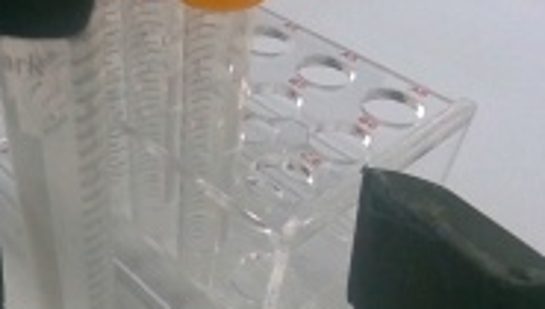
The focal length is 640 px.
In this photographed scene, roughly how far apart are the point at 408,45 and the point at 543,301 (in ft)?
0.988

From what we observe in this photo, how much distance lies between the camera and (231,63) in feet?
0.507

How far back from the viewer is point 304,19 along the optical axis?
380 mm

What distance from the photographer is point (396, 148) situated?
0.181 metres

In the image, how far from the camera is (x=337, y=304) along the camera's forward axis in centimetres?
21.8

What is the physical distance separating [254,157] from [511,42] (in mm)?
251

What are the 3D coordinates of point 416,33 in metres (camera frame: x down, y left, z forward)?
(-0.064, -0.074, 0.380)

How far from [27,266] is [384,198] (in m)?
0.159

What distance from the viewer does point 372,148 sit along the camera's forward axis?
0.179 m

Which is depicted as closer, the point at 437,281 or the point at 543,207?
the point at 437,281

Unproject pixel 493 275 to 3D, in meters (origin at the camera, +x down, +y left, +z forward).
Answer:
(0.014, -0.024, 0.079)

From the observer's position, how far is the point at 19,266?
21.6cm

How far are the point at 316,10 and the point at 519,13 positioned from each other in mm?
113

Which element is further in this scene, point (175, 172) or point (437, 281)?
point (175, 172)

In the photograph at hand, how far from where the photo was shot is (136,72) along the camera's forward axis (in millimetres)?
172

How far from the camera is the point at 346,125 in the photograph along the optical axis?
18.6 centimetres

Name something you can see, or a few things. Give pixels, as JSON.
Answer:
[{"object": "tube", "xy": [60, 210]}]

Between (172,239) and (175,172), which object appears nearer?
(175,172)
